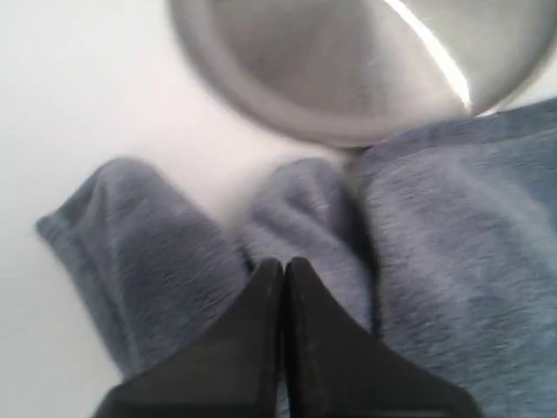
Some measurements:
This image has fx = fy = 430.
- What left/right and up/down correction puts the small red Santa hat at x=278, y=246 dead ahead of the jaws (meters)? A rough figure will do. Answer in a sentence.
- I can't spot any small red Santa hat.
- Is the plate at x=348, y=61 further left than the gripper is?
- No
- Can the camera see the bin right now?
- No
